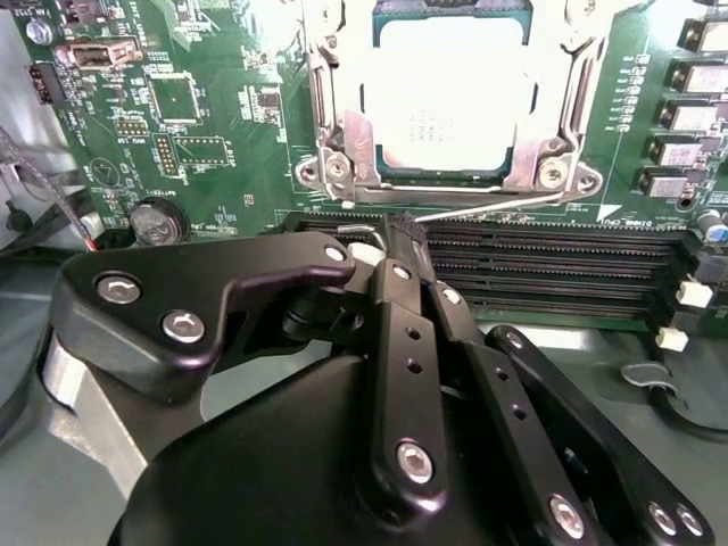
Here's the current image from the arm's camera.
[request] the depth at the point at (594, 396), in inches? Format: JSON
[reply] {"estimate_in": 6.3}
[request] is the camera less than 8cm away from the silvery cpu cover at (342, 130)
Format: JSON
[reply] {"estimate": false}
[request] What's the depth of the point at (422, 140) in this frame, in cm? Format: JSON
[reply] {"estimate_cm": 14.0}
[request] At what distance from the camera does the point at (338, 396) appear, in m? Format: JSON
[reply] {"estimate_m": 0.078}
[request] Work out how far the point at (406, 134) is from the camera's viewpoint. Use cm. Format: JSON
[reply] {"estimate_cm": 13.9}
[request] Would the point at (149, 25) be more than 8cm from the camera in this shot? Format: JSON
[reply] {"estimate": true}
